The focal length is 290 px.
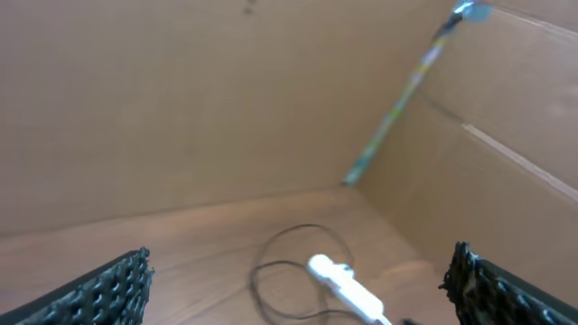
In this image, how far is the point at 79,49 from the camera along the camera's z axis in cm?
44.7

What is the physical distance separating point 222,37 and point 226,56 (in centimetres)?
3.9

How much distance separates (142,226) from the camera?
0.695m

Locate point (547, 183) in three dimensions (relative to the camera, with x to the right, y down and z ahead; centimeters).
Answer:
(68.7, 5.5, 77.4)

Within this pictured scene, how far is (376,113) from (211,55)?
650 mm

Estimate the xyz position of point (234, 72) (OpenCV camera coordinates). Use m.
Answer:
(-0.118, -0.192, 0.621)

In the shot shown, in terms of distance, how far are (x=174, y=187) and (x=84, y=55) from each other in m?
0.360

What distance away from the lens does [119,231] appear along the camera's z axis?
2.169 ft

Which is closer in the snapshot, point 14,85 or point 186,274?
point 14,85

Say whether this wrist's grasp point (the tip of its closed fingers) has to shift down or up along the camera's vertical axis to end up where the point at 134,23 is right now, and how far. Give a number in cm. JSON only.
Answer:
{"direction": "up", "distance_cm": 25.6}

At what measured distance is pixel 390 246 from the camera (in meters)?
1.011

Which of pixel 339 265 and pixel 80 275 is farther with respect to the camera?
pixel 339 265

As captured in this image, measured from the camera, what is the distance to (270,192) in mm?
979

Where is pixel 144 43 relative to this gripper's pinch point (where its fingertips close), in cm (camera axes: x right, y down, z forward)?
(-24.4, -23.5, 39.7)

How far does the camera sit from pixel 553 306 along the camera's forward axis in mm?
60

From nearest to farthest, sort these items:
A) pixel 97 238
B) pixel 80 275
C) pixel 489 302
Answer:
pixel 489 302
pixel 80 275
pixel 97 238

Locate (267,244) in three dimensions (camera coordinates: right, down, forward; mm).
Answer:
(-61, 222, 803)

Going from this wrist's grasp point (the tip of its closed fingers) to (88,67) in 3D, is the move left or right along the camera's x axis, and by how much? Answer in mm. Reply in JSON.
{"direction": "left", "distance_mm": 324}

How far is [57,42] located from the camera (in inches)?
16.82

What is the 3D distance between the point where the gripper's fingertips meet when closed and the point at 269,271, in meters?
0.684

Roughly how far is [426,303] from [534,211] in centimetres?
39.3

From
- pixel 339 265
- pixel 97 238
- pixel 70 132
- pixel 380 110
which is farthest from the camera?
pixel 380 110

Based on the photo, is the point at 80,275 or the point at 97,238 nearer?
the point at 80,275

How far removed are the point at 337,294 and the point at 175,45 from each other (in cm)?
68.2

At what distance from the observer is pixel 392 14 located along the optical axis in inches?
30.30

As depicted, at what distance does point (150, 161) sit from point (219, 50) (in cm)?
28.5

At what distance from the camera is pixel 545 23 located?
77.1 centimetres
